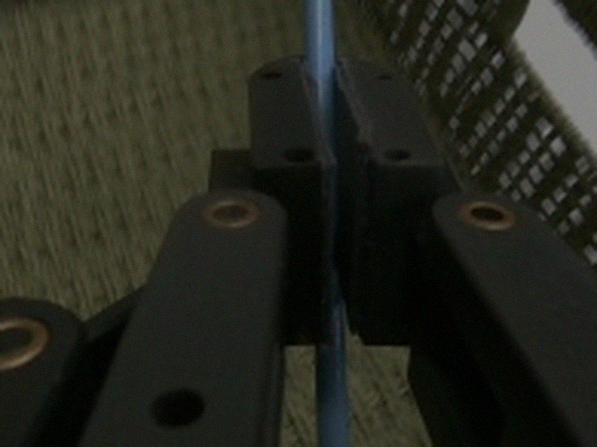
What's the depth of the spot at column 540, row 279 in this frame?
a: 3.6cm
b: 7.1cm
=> b
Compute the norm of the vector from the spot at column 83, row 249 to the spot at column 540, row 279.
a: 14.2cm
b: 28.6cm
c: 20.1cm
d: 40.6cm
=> c
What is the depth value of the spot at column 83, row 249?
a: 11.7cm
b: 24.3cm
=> b
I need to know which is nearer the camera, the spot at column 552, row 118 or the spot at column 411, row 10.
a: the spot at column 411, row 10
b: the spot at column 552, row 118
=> b
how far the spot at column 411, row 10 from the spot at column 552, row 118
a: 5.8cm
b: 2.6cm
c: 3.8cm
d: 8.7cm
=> d
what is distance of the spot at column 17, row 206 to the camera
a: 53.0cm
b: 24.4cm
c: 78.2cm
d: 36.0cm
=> b
